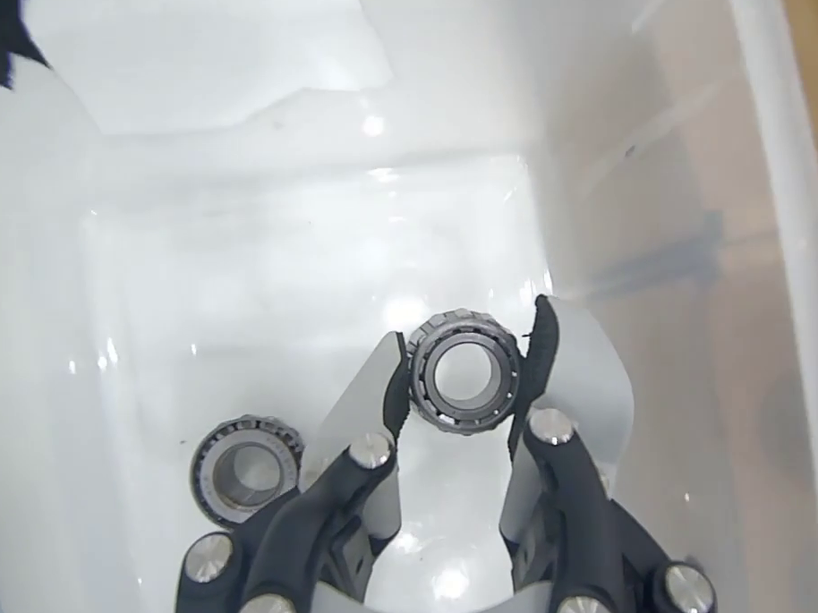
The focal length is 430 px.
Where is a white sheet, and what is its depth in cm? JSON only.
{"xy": [202, 48], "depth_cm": 9.2}
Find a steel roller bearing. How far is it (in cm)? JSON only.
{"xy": [464, 381], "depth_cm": 12.1}
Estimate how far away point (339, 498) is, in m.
0.079
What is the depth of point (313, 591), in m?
0.064
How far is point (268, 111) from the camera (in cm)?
11.9
